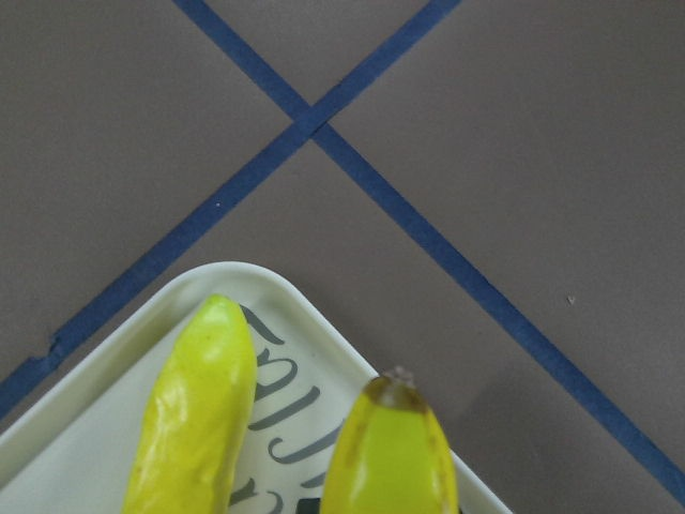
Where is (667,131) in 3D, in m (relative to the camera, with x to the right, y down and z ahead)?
(0.144, -0.057, 0.219)

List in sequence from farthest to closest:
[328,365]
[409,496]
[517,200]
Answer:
1. [517,200]
2. [328,365]
3. [409,496]

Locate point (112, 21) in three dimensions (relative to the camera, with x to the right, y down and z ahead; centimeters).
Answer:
(-10.0, -10.3, 21.5)

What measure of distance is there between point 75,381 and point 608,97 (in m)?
0.25

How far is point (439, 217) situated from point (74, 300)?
14.9 centimetres

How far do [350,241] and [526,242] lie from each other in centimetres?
7.3

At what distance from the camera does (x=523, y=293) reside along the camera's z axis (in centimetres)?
20.3

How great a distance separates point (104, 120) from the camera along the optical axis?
20.7 centimetres

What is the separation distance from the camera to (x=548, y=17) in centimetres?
22.6

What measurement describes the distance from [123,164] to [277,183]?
63mm

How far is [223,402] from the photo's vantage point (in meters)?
0.16

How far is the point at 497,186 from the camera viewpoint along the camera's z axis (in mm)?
211

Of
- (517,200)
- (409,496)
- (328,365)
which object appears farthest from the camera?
(517,200)

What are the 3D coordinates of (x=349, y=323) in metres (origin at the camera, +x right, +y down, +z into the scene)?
(0.003, 0.026, 0.197)

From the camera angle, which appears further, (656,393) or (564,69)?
(564,69)

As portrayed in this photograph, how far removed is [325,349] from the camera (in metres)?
0.19

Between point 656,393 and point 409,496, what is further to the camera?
point 656,393

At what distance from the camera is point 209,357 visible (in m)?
0.17

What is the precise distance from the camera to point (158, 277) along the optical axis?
0.20 meters

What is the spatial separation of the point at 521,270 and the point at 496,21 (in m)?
0.11

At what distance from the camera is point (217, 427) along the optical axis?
16.2 cm

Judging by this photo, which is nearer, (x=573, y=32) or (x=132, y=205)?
(x=132, y=205)

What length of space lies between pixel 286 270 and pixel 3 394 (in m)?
0.12
